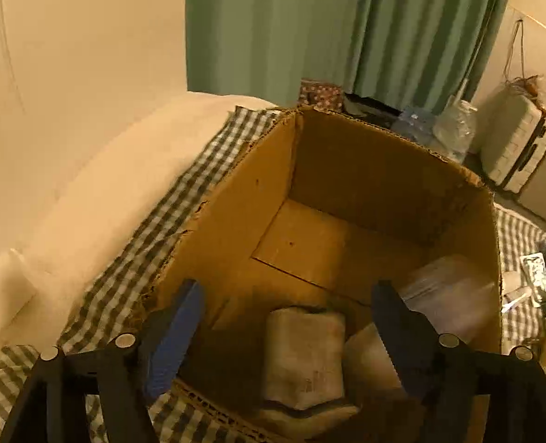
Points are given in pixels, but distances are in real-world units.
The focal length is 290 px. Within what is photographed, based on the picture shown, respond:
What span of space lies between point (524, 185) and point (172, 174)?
1.909m

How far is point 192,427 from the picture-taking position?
202 millimetres

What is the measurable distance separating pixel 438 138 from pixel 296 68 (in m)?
0.859

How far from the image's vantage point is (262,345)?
26.3 centimetres

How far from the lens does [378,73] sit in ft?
5.656

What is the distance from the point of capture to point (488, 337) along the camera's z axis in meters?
0.147

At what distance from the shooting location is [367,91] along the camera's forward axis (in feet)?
6.096

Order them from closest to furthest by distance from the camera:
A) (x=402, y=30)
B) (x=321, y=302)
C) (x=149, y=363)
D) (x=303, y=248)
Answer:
1. (x=149, y=363)
2. (x=321, y=302)
3. (x=303, y=248)
4. (x=402, y=30)

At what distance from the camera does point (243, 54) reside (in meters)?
0.718

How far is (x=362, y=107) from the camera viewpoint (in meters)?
1.799

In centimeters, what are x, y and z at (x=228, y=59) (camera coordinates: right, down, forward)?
(-12.6, -44.0, 68.1)

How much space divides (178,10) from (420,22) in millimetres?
1711

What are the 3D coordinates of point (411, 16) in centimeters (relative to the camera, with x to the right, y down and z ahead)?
(88.0, -131.6, 131.5)

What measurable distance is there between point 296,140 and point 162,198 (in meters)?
0.195

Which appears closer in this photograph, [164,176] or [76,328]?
[76,328]

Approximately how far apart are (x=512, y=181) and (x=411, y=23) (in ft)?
3.938

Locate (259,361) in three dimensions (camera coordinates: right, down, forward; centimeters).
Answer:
(-1.4, 13.5, 25.2)

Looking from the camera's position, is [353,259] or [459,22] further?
[459,22]

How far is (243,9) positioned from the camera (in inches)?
23.81

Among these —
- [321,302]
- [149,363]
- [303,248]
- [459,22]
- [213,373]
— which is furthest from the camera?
[459,22]

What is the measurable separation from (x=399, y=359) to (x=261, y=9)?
2.883 feet

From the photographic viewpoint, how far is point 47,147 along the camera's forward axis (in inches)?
11.78

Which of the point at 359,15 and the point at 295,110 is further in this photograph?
the point at 359,15
